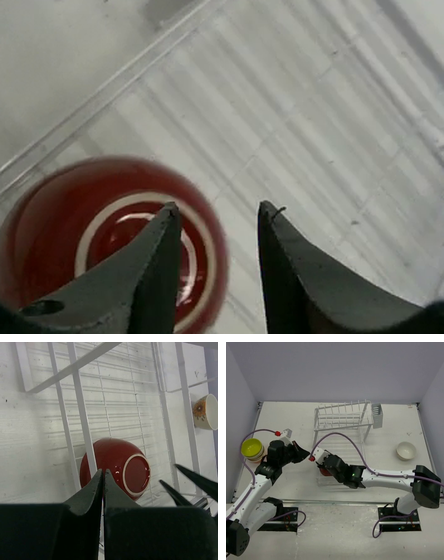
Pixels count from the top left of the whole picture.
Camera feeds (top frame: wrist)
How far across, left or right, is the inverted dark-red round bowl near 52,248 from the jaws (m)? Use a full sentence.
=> For the fingers to line up with the inverted dark-red round bowl near 52,248, the hand should shift 0.067 m to the left.
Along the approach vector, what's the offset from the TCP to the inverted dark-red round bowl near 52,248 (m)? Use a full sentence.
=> Depth-wise, along the approach, the inverted dark-red round bowl near 52,248 lies in front of the fingers by 0.010 m.
